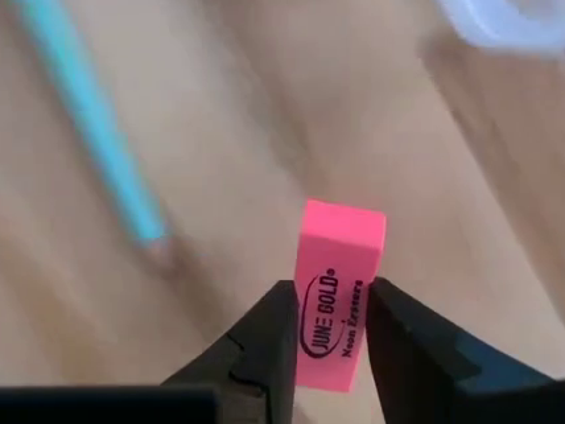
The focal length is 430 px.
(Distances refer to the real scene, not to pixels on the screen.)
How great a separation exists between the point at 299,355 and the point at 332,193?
0.172 feet

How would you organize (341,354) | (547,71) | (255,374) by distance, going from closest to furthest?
1. (255,374)
2. (341,354)
3. (547,71)

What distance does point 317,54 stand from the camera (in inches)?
5.01

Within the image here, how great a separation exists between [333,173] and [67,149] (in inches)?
3.25

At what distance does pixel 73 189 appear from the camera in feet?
0.446

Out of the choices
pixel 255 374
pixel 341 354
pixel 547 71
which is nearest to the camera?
pixel 255 374

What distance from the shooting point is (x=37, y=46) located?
129mm

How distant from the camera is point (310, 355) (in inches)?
4.05

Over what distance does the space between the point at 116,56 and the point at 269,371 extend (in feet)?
0.354

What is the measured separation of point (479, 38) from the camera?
0.410ft

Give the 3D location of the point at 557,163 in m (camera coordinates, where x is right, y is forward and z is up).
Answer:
(0.086, 0.130, 0.015)

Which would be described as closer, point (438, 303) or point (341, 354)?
point (341, 354)

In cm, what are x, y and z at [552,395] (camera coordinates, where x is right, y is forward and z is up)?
(2.5, 3.8, -1.7)

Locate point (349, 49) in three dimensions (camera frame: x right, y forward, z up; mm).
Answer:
(20, 127, 48)

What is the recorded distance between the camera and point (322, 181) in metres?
0.133

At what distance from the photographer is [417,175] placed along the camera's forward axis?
132mm

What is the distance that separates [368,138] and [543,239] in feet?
0.215

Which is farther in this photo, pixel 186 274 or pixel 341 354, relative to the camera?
pixel 186 274

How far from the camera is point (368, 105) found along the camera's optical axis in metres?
0.129

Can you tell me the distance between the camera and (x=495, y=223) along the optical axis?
13.4 cm

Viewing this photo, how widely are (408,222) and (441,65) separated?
0.048 metres

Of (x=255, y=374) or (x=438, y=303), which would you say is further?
(x=438, y=303)

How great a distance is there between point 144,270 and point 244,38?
7.9 centimetres
